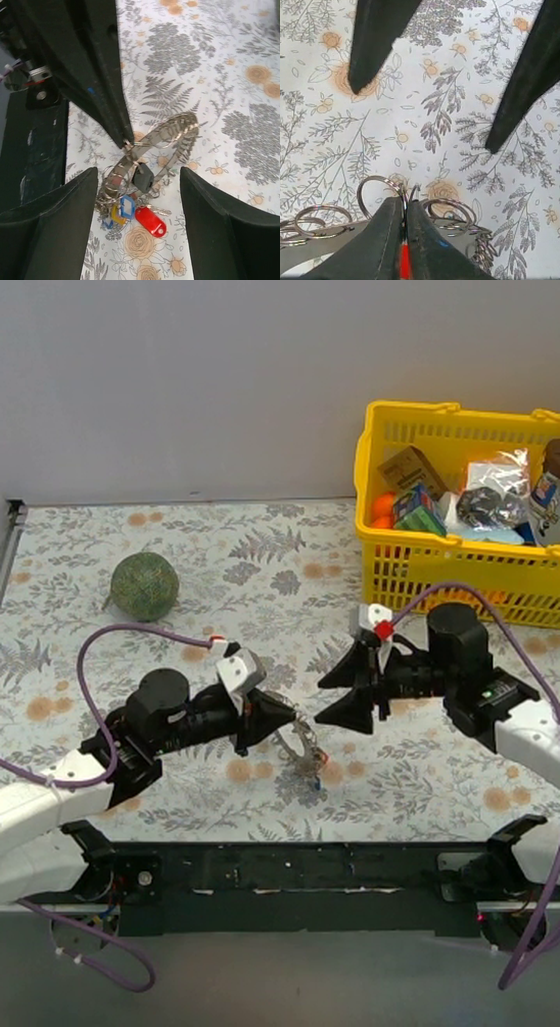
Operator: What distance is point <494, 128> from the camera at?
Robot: 0.139 meters
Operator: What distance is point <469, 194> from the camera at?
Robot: 0.343 meters
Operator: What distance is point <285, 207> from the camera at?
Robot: 0.306 meters
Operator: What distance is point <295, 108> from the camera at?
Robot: 0.357 meters
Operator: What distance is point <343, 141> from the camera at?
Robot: 0.348 meters
